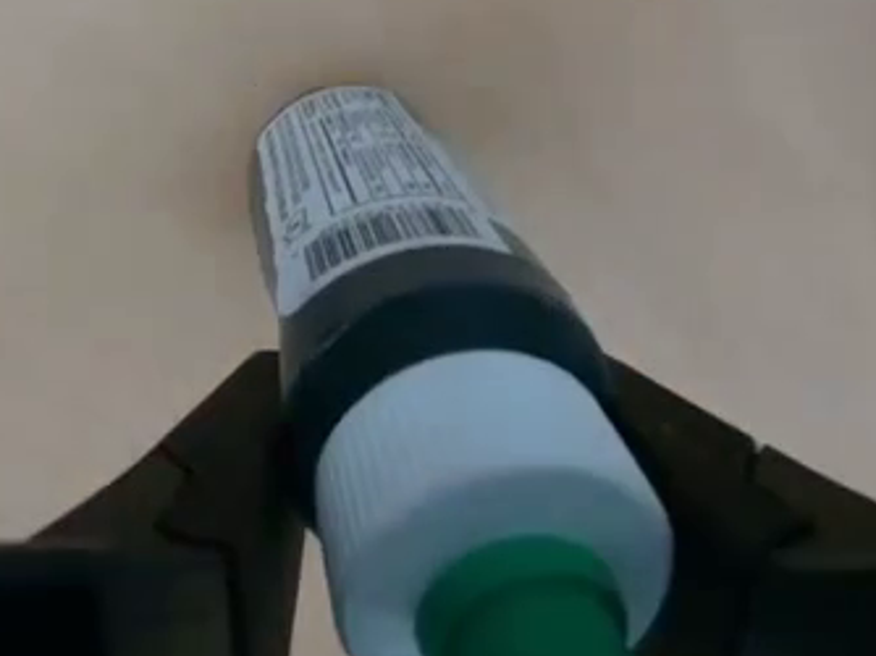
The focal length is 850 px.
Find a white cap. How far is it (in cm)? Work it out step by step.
Position in the image: (478, 457)
Opposite edges: (323, 543), (644, 477)
Span in pixels = √((644 - 323)² + (543 - 477)²) = 328 px
Actual span ≈ 2.6 cm
Depth = focal length · actual span / span in pixels = 850 · 2.6 / 328 = 6.7 cm
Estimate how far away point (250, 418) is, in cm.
8.0
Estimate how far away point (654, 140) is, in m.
0.166
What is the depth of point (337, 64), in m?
0.154
